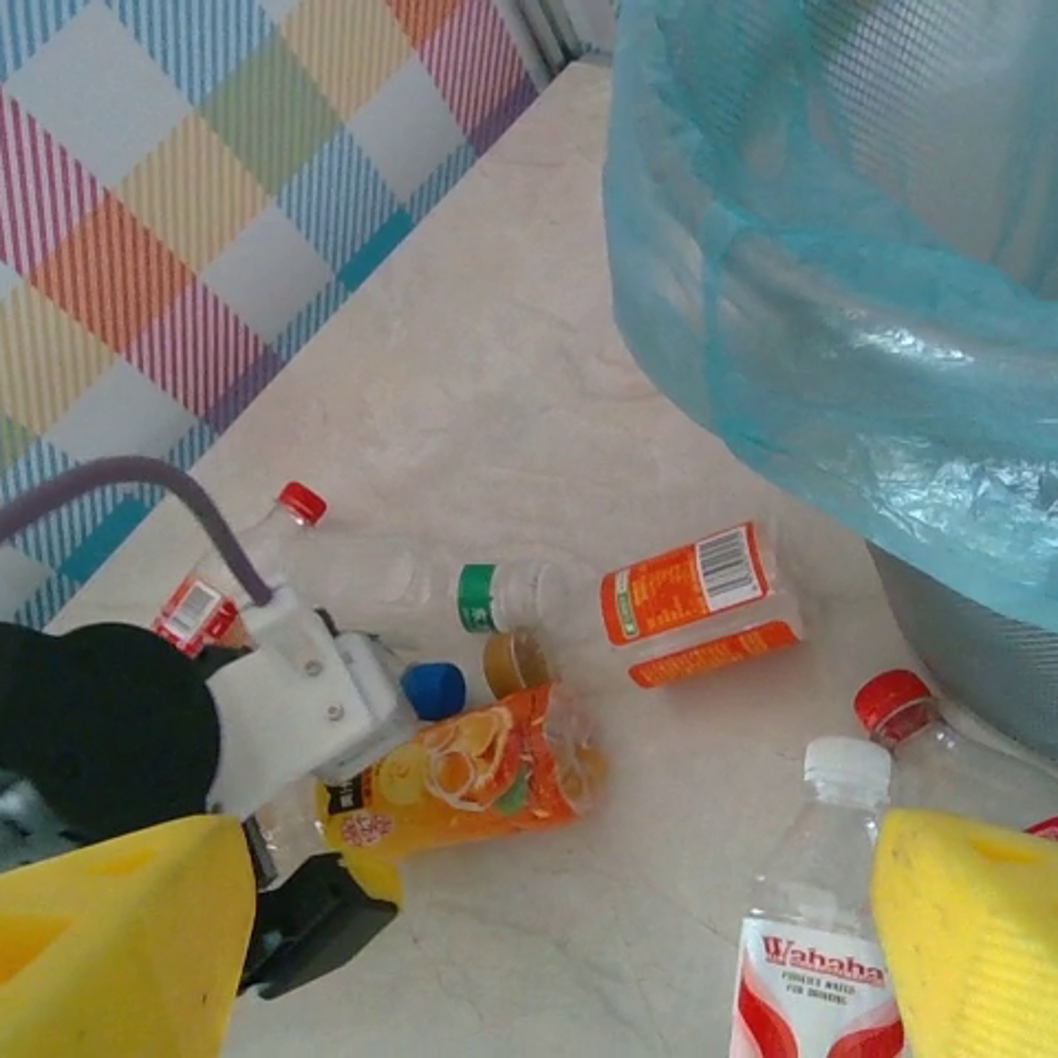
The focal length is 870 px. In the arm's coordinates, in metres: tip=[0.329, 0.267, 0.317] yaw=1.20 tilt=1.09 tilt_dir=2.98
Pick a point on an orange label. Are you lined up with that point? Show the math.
Orange label: pixel (768, 638)
Going straight down, the gripper lands at: (841, 1021)
Error right in the picture: about -0.006 m
Error up in the picture: about 0.147 m
Picture right, in the arm's axes = (cos(yaw), sin(yaw)) = (cos(1.20), sin(1.20)) = (0.362, 0.932)
Picture up, in the arm's axes = (-sin(yaw), cos(yaw)) = (-0.932, 0.362)
Move = error right * picture right + error up * picture up = -0.006 * (0.362, 0.932) + 0.147 * (-0.932, 0.362) = (-0.139, 0.048) m
Goal = tip + move = (0.329, 0.267) + (-0.139, 0.048) = (0.190, 0.315) m
Distance to move = sqrt((-0.139)^2 + 0.048^2) = 0.147 m
Lined up (within 0.02 m)? 0.147 >= 0.02, so no
